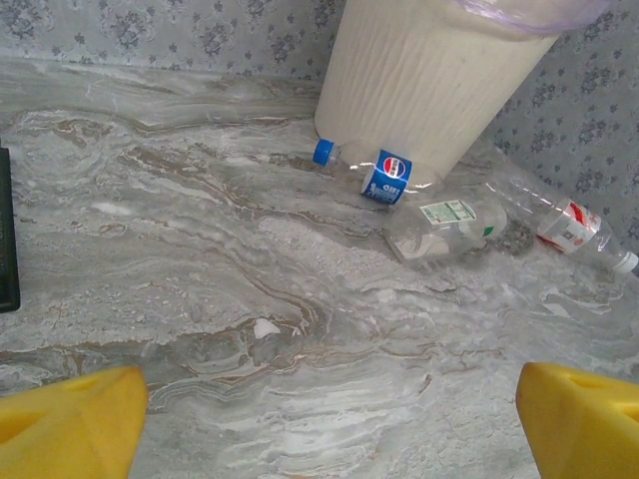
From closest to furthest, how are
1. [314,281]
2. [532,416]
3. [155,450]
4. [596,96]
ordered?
[532,416]
[155,450]
[314,281]
[596,96]

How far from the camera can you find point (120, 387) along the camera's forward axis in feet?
0.272

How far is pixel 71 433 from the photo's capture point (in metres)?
0.068

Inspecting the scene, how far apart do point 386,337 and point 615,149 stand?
0.584 meters

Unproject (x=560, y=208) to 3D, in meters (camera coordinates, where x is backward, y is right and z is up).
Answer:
(-0.525, 0.319, 0.043)

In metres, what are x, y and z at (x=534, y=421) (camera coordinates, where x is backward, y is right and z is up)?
(-0.086, 0.047, -0.041)

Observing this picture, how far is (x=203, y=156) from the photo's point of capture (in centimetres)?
44.6

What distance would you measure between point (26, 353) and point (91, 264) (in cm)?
8.0

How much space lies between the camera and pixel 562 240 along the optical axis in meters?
0.538

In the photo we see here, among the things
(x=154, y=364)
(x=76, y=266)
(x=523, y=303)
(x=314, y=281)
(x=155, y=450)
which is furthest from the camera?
(x=523, y=303)

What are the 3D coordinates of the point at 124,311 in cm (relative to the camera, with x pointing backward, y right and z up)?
(-29.6, -15.2, -5.5)

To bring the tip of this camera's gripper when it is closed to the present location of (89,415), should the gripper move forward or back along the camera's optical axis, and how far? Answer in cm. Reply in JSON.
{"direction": "back", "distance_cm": 2.0}

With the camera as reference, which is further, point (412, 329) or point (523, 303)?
point (523, 303)

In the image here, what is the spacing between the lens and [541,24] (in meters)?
0.370

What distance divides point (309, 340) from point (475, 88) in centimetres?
32.2

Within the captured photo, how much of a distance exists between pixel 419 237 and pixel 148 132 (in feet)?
1.070

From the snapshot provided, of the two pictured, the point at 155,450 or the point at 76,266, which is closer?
the point at 155,450

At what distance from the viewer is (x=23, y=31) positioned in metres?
0.465

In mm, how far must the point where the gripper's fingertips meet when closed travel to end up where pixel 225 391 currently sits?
216

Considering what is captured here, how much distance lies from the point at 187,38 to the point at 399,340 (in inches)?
19.95

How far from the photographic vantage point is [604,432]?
0.214 ft

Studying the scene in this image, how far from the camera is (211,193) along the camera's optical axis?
1.350ft

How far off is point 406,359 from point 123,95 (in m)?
0.443

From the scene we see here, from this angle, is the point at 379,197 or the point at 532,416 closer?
the point at 532,416

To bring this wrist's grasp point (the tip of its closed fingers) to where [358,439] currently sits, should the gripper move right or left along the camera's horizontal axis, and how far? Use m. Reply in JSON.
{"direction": "right", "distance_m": 0.024}

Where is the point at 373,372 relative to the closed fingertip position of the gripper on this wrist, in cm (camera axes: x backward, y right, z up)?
(-24.0, 4.1, -7.8)

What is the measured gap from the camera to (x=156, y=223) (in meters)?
0.361
